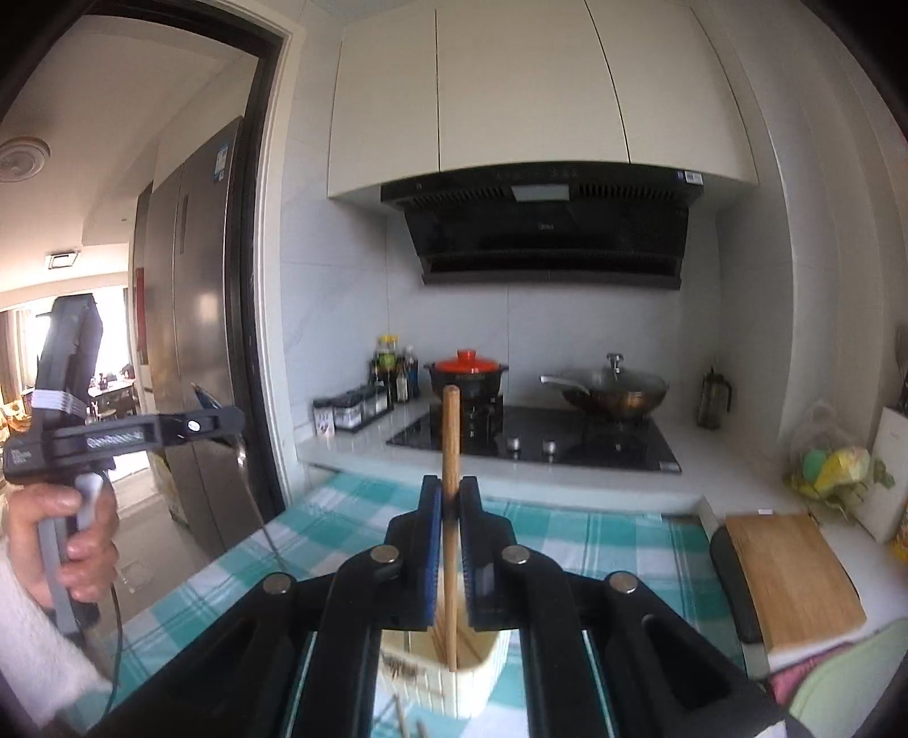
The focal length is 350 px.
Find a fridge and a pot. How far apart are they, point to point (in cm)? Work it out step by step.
Fridge: pixel (187, 285), depth ≈ 91.3 cm
Pot: pixel (474, 375), depth ≈ 95.2 cm
Difference in the image plane ≈ 102.0 cm
Depth difference = 95.2 - 91.3 = 3.9 cm
Distance = √(difference in the image plane² + depth difference²) = √(102.0² + 3.9²) = 102.1 cm
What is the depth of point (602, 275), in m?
0.974
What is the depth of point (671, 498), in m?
0.587
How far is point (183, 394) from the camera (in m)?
1.052
